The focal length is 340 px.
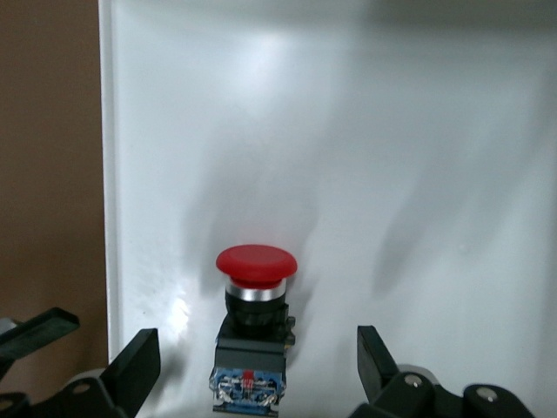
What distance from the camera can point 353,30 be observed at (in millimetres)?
188

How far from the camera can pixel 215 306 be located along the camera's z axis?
0.715 ft

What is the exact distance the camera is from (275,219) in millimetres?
207

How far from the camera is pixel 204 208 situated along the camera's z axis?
20.8 centimetres

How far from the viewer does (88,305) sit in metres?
0.226

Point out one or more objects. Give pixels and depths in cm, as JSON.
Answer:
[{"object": "red button", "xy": [254, 324], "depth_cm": 17.9}]

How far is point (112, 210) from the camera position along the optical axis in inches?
8.20

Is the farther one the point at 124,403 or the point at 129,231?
the point at 129,231

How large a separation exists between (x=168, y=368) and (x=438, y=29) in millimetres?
269

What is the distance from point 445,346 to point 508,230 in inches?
3.25

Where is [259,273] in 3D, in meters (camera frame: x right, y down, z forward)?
(-0.011, 0.033, 0.175)

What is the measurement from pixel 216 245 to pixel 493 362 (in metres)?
0.194

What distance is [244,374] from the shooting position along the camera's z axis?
0.173 meters

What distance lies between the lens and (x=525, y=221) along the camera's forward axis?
0.200m

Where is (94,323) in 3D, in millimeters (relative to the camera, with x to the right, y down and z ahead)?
(-127, 77, 228)

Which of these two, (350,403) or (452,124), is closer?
(452,124)

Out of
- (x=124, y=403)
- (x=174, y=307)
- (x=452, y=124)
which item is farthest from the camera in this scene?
(x=174, y=307)

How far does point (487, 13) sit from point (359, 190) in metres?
0.119
